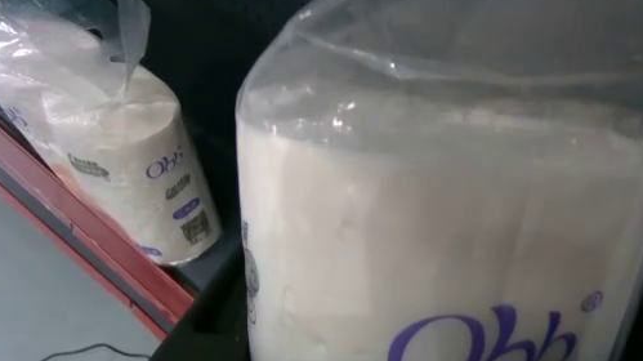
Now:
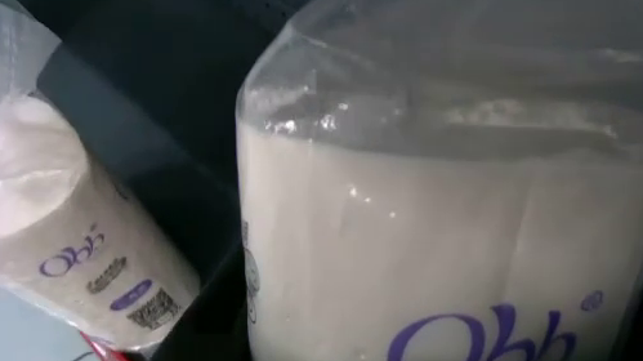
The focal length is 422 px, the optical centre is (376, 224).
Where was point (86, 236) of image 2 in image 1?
[175, 152]
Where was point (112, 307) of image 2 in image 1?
[174, 216]
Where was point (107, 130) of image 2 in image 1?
hidden
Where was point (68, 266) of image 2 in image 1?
[162, 171]
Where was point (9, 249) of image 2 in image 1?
[136, 151]
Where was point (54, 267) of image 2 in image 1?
[154, 170]
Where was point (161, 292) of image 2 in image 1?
[203, 212]
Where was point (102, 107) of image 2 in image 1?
hidden
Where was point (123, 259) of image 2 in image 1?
[188, 176]
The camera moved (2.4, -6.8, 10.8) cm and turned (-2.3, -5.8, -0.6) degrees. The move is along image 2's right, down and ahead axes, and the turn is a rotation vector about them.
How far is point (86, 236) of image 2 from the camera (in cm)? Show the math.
In image 1: (175, 152)
Lens distortion: small
With the camera's turn undone = (175, 152) rotated by (2.3, 5.8, 0.6) degrees = (225, 136)
Disparity in x = 225 - 86 = 139 px
Pixels from centre = 225 - 376 = -151 px
Depth = (focal length * move right - pixels from centre * move ahead) / disparity = (422 * 2.4 - (-151) * 10.8) / 139 = (1012.8 - (-1630.8)) / 139 = 2643.6 / 139 = 19.0 cm
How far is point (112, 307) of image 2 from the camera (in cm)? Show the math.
In image 1: (174, 216)
Lens distortion: small
With the camera's turn undone = (174, 216) rotated by (2.3, 5.8, 0.6) degrees = (224, 198)
Disparity in x = 224 - 112 = 112 px
Pixels from centre = 224 - 376 = -152 px
Depth = (focal length * move right - pixels from centre * move ahead) / disparity = (422 * 2.4 - (-152) * 10.8) / 112 = (1012.8 - (-1641.6)) / 112 = 2654.4 / 112 = 23.7 cm
